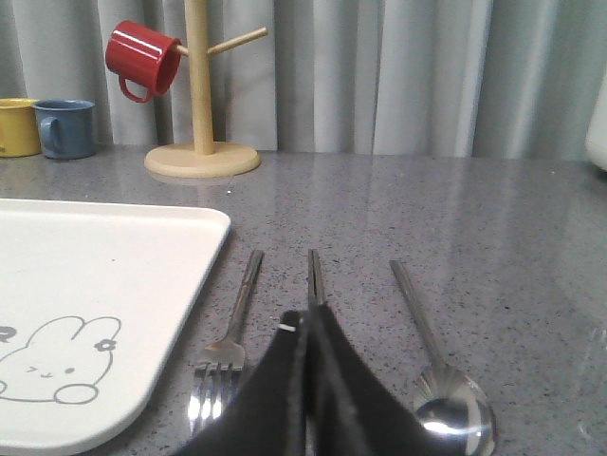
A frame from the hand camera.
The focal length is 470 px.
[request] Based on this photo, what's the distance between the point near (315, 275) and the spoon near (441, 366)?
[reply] 0.116 m
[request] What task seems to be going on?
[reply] Picking up cutlery
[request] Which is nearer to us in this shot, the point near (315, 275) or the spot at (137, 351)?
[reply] the spot at (137, 351)
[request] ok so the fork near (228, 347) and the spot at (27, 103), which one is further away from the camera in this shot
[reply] the spot at (27, 103)
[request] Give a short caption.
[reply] Gripper over cutlery beside a white tray
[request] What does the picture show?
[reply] A dark gripper reaches over metal utensils on a grey speckled counter, next to a white tray with a cartoon face, with mugs and a wooden stand behind.
